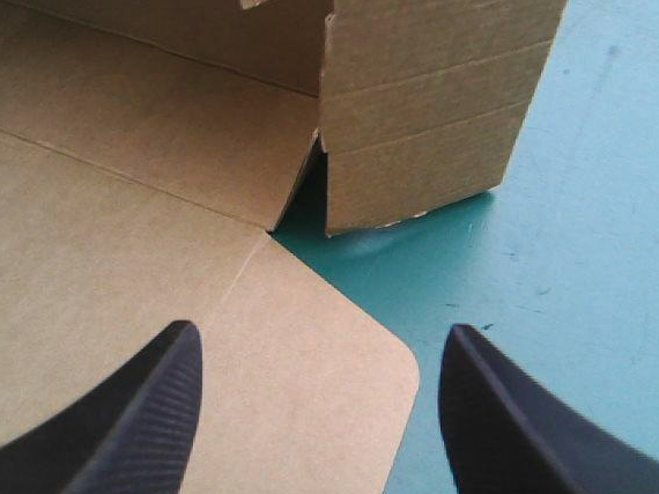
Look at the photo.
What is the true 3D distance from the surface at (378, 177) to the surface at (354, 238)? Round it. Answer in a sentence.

I get 5 cm.

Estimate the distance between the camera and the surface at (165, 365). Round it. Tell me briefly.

Looks like 10 cm.

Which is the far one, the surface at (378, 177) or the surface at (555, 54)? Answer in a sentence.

The surface at (555, 54) is more distant.

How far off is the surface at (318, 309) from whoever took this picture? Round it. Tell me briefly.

About 27 cm from the camera.

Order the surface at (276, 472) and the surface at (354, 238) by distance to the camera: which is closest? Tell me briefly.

The surface at (276, 472), it seems.

